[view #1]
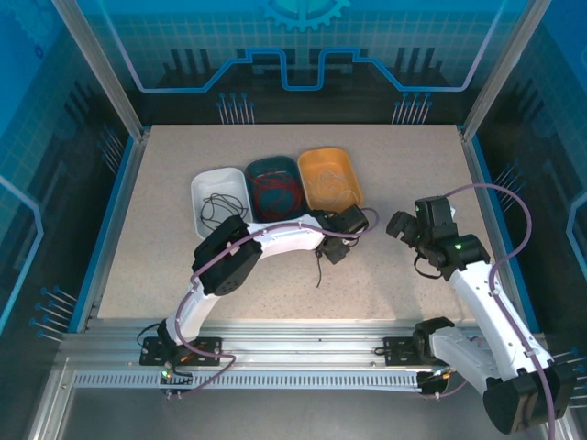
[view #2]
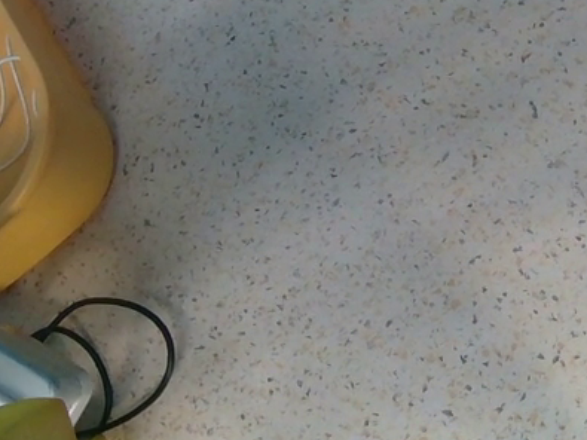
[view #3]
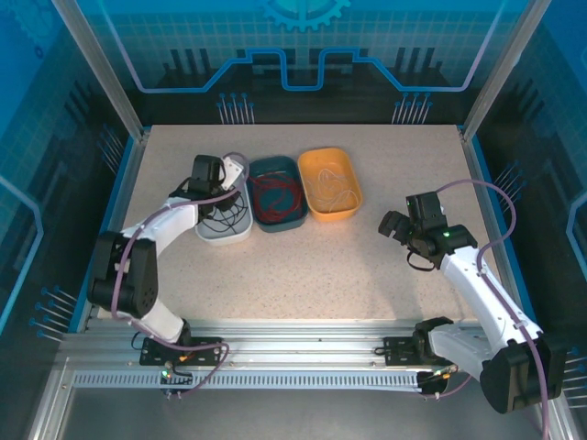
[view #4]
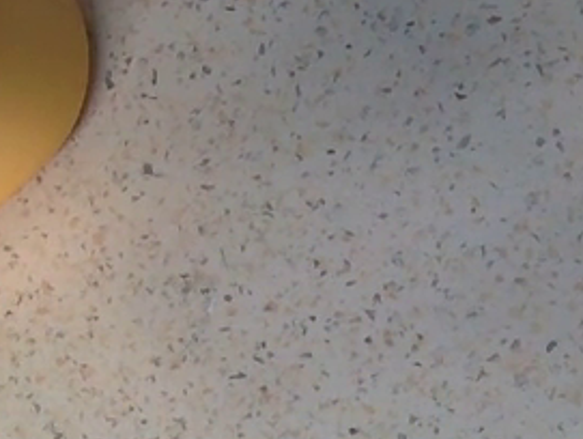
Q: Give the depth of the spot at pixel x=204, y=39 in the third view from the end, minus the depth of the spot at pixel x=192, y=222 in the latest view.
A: 4.4 centimetres
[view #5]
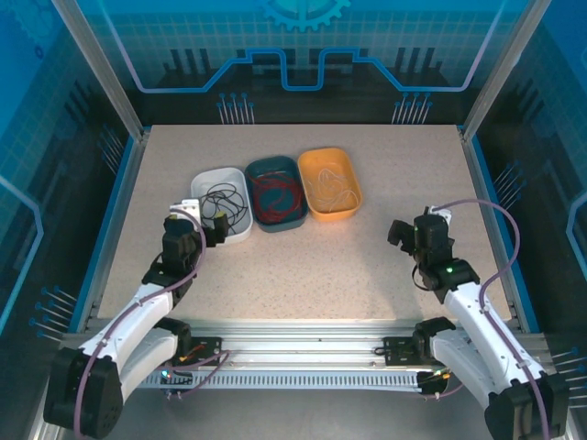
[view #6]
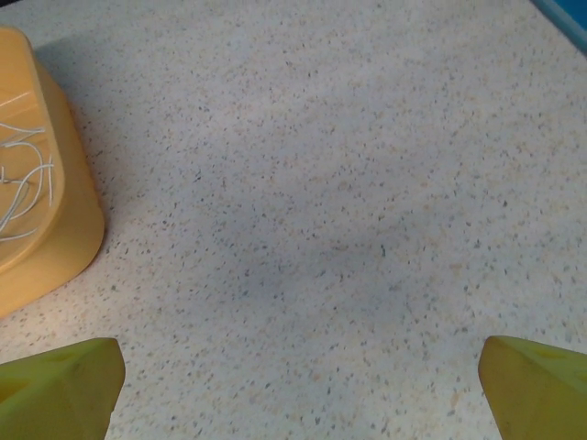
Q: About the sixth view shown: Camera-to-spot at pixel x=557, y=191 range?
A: 23.3 centimetres
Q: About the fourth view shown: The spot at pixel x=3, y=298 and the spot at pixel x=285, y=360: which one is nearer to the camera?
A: The spot at pixel x=285, y=360
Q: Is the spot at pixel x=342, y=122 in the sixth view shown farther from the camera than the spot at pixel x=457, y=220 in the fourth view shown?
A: Yes
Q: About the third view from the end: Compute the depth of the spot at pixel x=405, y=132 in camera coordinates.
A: 23.1 centimetres
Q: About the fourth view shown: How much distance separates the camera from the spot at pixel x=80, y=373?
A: 27.4 centimetres
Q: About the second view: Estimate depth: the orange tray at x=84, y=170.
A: 27.7 centimetres
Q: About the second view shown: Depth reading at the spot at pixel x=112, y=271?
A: 30.3 centimetres
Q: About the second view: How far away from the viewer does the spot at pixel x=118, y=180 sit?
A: 31.0 centimetres
